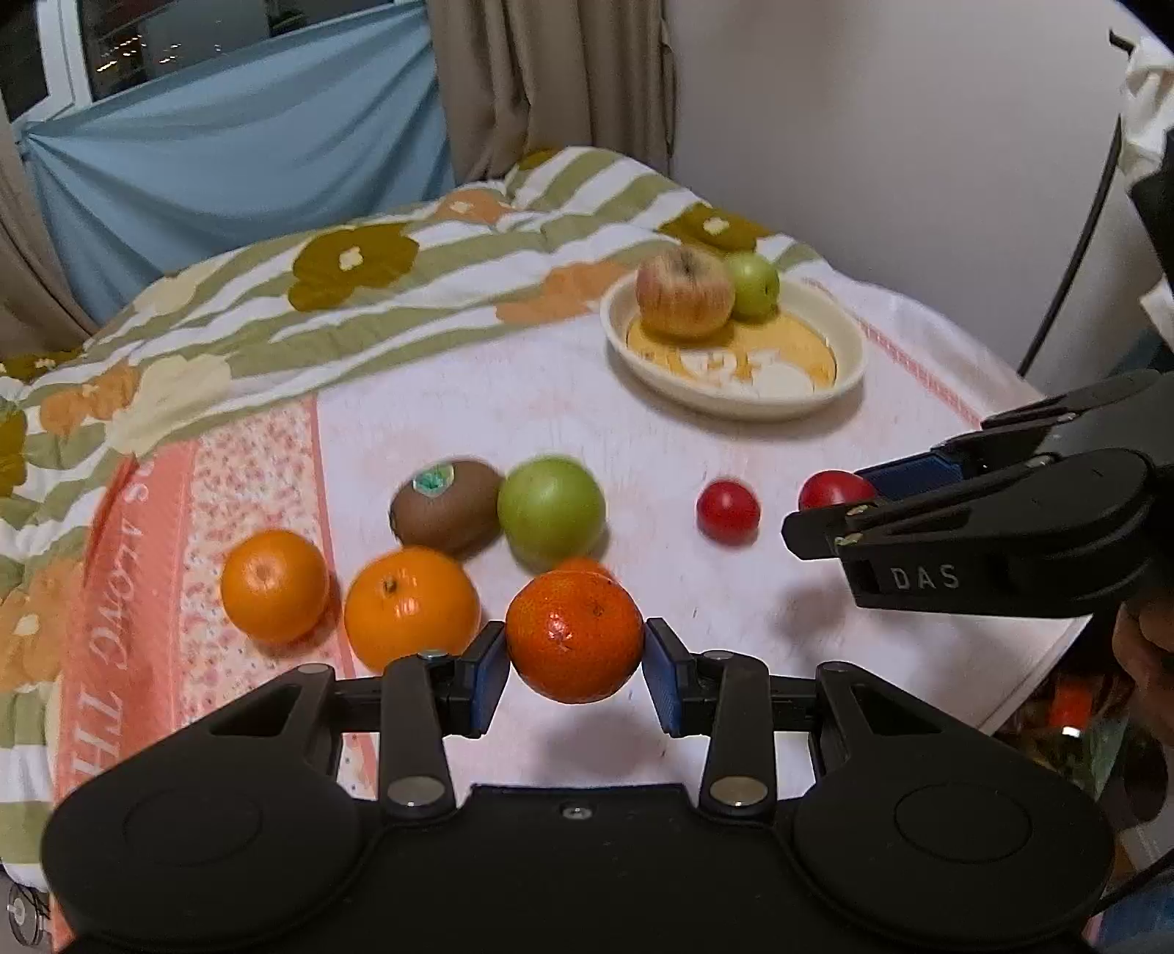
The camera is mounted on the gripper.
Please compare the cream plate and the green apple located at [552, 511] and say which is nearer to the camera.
the green apple

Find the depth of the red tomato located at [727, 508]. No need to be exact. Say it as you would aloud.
two hundred seventy-two millimetres

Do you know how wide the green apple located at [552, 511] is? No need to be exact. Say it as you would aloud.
fifty millimetres

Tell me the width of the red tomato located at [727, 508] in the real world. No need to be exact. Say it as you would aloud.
thirty-four millimetres

